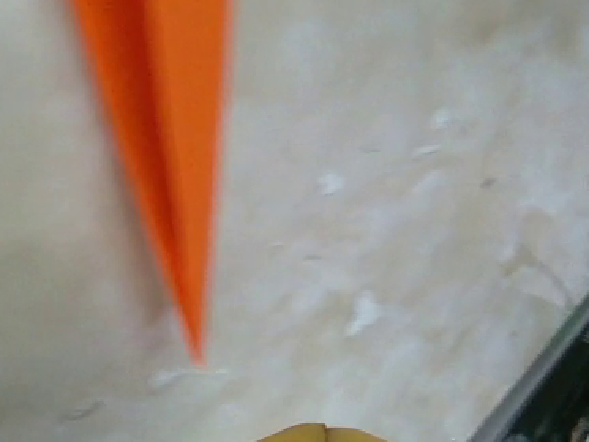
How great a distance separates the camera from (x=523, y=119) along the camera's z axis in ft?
0.689

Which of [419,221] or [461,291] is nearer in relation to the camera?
[419,221]

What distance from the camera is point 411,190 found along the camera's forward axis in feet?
0.552

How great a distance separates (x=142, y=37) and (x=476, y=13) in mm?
110

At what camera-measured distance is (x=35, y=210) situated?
0.302 feet

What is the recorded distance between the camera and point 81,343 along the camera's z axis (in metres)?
0.103

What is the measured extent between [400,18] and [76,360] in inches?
4.01

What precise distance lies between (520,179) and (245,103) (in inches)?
5.51

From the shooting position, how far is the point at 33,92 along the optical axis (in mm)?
88

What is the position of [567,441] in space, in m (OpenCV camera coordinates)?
(0.145, 0.117, 0.319)

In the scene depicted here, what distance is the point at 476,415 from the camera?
0.822ft

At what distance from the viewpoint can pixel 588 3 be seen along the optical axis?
22.8 cm

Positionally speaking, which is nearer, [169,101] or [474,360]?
[169,101]

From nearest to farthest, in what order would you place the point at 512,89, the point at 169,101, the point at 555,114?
the point at 169,101
the point at 512,89
the point at 555,114

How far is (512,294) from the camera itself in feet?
0.805

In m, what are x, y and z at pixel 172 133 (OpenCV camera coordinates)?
(-0.019, -0.014, 0.098)

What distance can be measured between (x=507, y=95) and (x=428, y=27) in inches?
2.20
